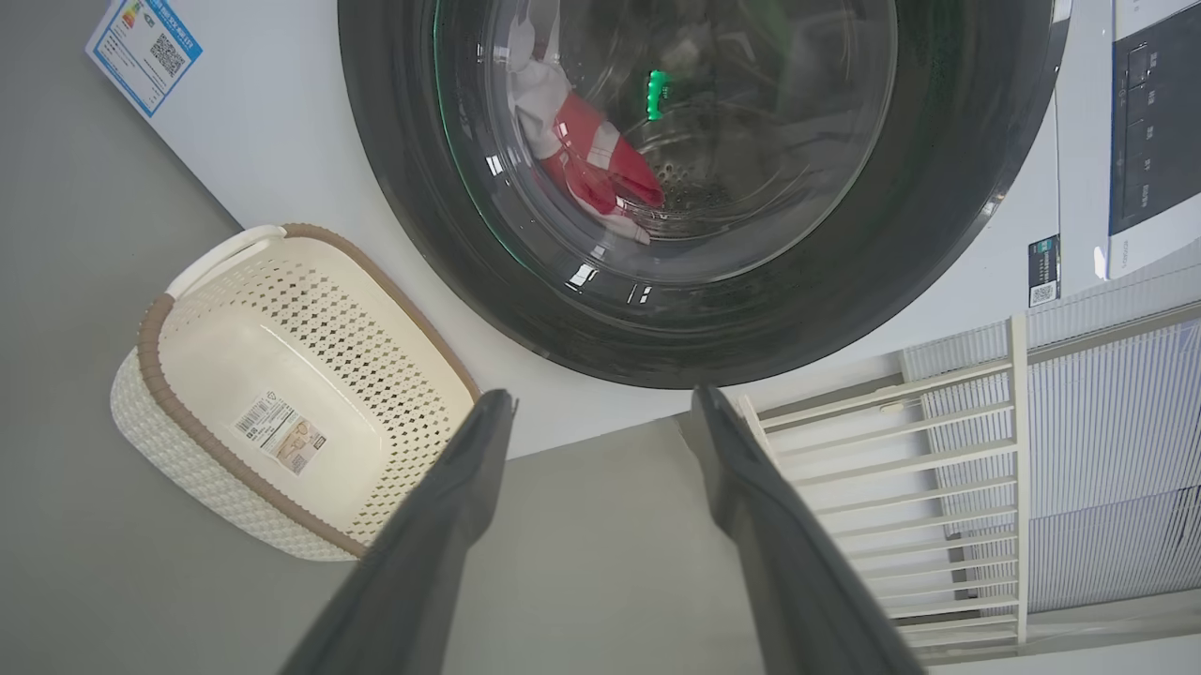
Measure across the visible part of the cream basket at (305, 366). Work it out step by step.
Physical span ≈ 23.1 cm
Edges: (200, 501), (380, 272)
Span in pixels = √((380 − 200)² + (501 − 272)²) = 291 px
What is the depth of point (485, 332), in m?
0.478
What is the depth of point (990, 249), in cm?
33.2
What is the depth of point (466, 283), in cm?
41.0
